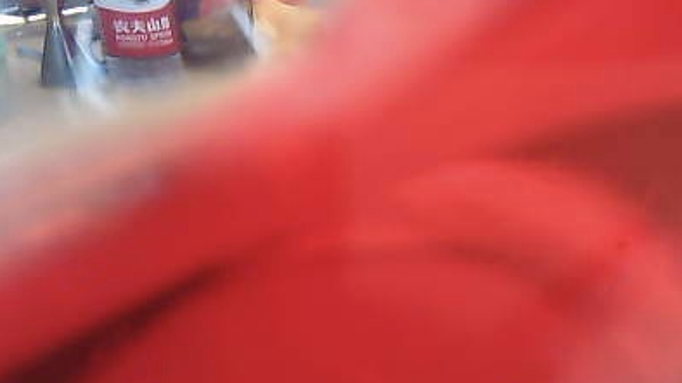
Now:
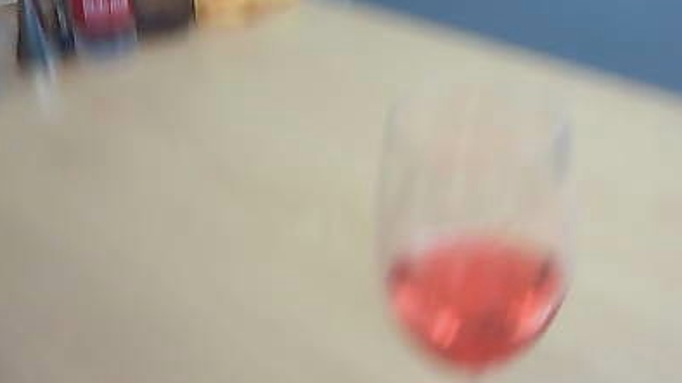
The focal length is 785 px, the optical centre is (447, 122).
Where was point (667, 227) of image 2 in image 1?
out of view
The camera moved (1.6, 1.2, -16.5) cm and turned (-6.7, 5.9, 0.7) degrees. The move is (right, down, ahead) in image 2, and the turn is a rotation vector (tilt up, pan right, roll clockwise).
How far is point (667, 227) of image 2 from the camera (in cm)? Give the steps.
Same point in image 1: out of view, so can't triangulate
Depth ~ 58.2 cm
